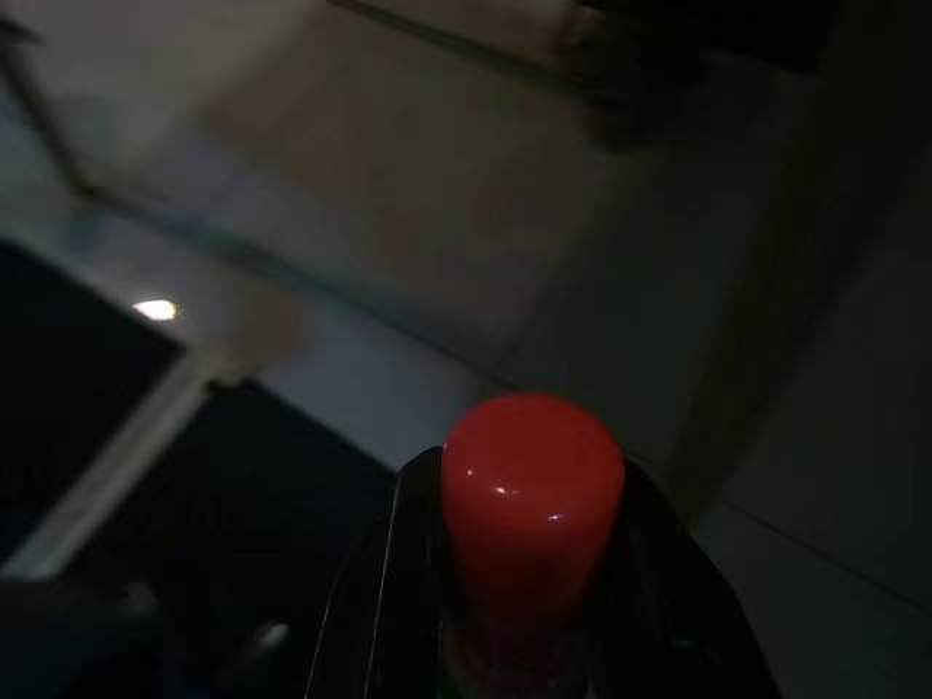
### What does the cap at pixel (532, 481) measure lengthwise?
[1] 1.7 cm
[2] 0.9 cm
[3] 0.5 cm
[4] 3.3 cm
4

### How wide is the cap at pixel (532, 481) where the fingers would close on it? Measure in cm.
2.1 cm

### Distance of the cap at pixel (532, 481) from the lens?
[1] 14.6 cm
[2] 30.8 cm
[3] 6.9 cm
[4] 3.3 cm
3

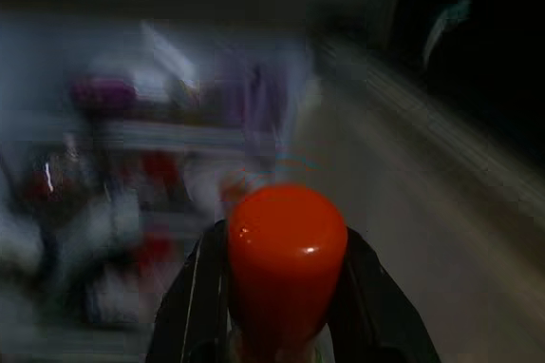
### Distance of the cap at pixel (287, 247) from the lens?
[1] 3.3 cm
[2] 7.1 cm
[3] 32.3 cm
[4] 15.2 cm
2

